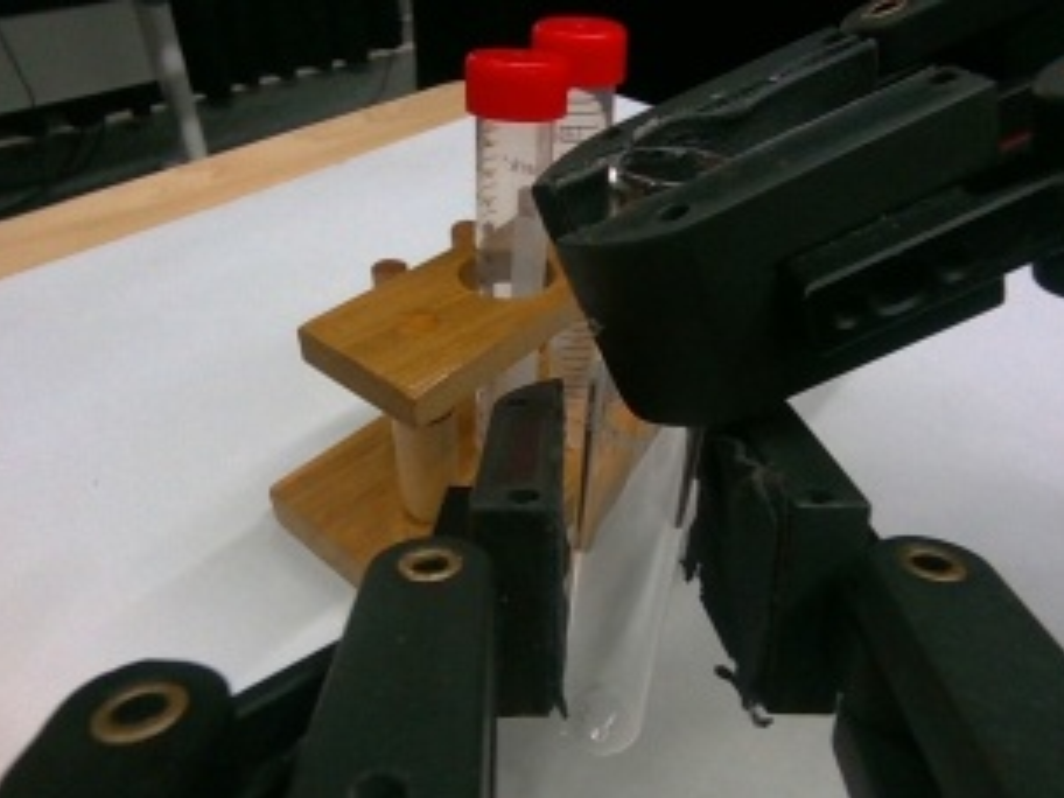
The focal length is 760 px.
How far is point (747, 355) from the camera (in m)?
0.077
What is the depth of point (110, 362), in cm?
27.9
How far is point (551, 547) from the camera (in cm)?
7.4
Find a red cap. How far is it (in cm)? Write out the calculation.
Position in the image: (516, 78)
Edges: (467, 85), (568, 85)
Span in the image = 568 - 467 = 101 px
Physical span ≈ 2.0 cm
Distance = focal length × physical span / span in the image = 760 × 2.0 / 101 = 15.0 cm
